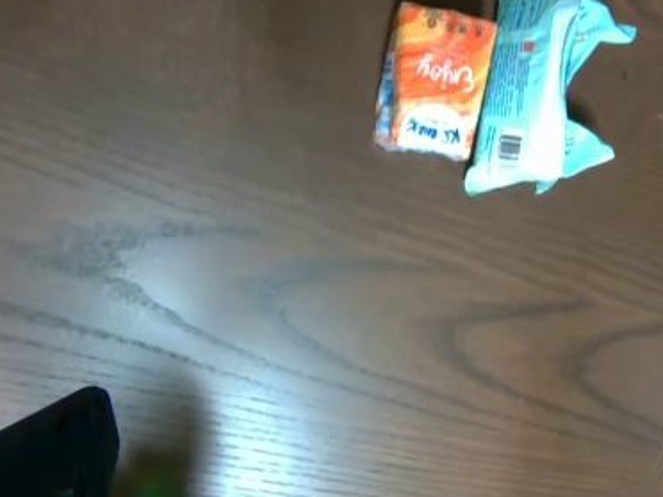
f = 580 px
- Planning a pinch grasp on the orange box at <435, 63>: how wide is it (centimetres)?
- 5.3 cm
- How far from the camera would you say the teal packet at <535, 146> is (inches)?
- 12.3 in
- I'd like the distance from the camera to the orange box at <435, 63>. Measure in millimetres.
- 297 mm
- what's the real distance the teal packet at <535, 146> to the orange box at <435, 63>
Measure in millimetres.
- 71 mm
